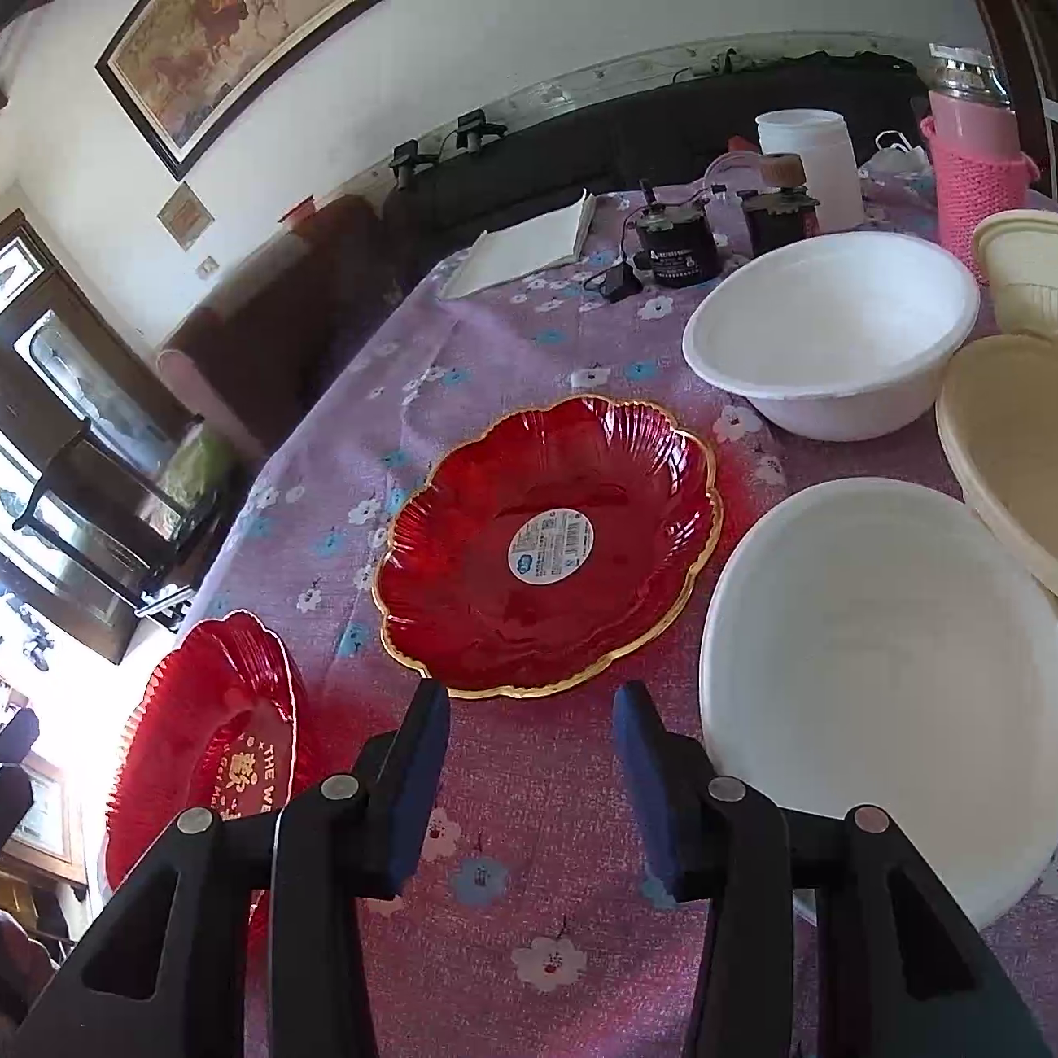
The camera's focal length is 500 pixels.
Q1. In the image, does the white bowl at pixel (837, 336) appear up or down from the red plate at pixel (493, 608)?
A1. up

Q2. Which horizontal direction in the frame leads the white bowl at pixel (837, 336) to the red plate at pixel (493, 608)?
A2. left

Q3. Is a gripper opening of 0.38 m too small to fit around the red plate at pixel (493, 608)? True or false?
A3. false

